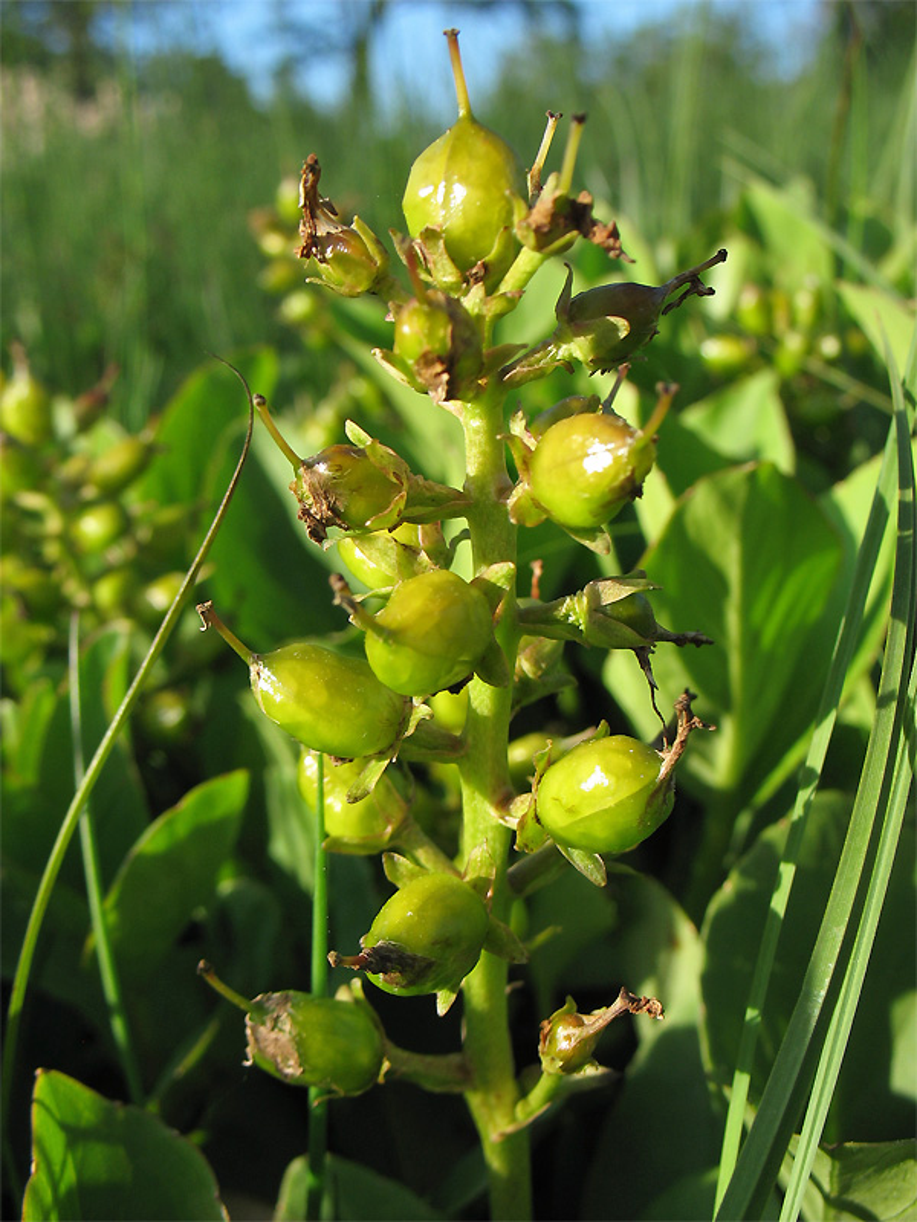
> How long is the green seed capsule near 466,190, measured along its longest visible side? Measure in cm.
1.7 centimeters
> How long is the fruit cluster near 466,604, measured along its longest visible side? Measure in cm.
7.4 centimeters
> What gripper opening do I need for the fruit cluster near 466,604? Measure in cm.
3.4 centimeters
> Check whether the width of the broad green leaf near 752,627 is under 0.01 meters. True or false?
false
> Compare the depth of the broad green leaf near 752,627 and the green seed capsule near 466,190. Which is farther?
the broad green leaf
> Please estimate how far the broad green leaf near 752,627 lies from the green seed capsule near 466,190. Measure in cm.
6.6 centimeters
